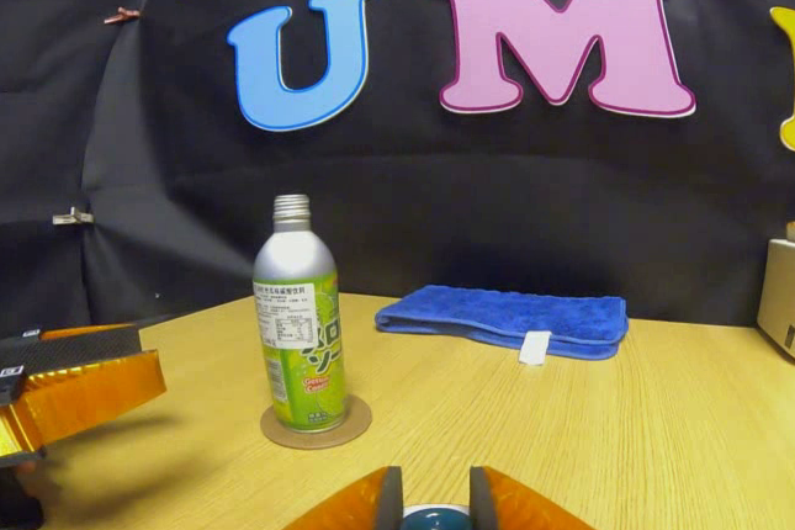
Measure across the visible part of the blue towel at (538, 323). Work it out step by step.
Actual size ~ 37.0 cm
Edge pixels: (377, 313), (626, 329)
Size in the image = sqrt((626 - 377)**2 + (329 - 313)**2) = 250 px
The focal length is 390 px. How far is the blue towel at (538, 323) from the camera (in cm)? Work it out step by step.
Depth = focal length * actual size / size in the image = 390 * 37.0 / 250 = 57.7 cm
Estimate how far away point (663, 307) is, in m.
0.58
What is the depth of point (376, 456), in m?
0.27
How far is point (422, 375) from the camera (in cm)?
42.7
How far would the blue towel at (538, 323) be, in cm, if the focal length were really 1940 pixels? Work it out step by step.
Depth = focal length * actual size / size in the image = 1940 * 37.0 / 250 = 287.1 cm
